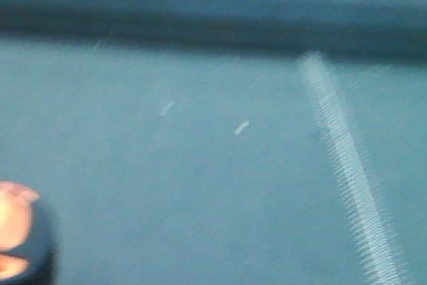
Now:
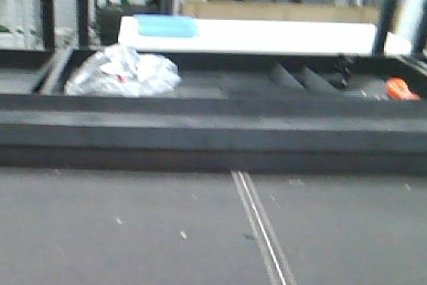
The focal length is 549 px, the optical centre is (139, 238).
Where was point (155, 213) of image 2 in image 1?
[209, 100]
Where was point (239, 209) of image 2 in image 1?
[310, 99]
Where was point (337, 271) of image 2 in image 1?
[425, 180]
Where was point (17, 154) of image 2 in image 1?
[51, 20]
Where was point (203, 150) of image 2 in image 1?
[271, 25]
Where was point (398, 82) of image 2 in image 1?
out of view
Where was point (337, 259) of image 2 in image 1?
[426, 165]
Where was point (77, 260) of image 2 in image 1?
[117, 150]
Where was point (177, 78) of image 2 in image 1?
out of view
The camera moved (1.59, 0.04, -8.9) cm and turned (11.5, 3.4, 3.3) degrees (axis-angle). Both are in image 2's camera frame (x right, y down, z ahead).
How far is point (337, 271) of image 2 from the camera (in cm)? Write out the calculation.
Match in image 1: (425, 180)
Lens distortion: small
Without the rotation = (425, 180) rotated by (-11.5, -3.4, -3.3) degrees = (383, 276)
Parallax in x = 383 - 337 = 46 px
Pixels from centre = 383 - 139 = 244 px
Depth = (focal length × move right - pixels from centre × move ahead) / parallax = (549 × 1.59 - 244 × (-8.9)) / 46 = (872.91 - (-2171.6)) / 46 = 3044.51 / 46 = 66.2 cm
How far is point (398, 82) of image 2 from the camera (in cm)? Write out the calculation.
Match in image 1: out of view, so can't triangulate
Estimated depth ≈ 164.4 cm
